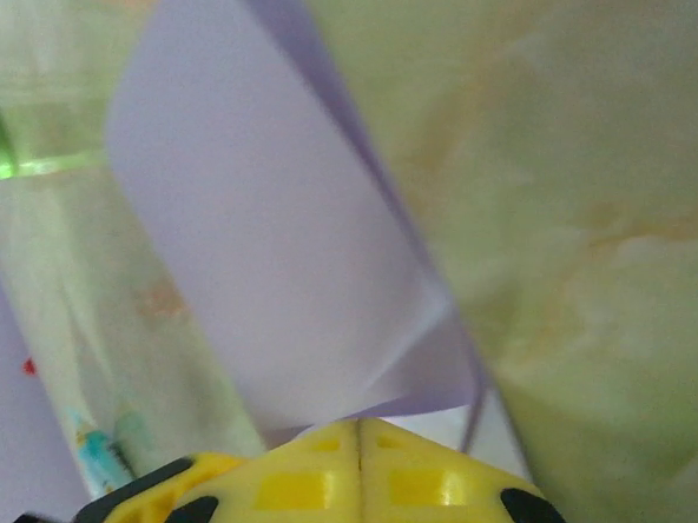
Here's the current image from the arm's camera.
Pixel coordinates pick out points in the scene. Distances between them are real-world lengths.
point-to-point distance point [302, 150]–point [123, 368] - 9 in
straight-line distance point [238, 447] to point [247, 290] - 3 in
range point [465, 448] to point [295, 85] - 3 in
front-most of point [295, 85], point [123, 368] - Point [295, 85]
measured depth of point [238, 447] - 7 in
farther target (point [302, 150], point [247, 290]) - Point [247, 290]
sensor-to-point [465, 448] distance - 4 in
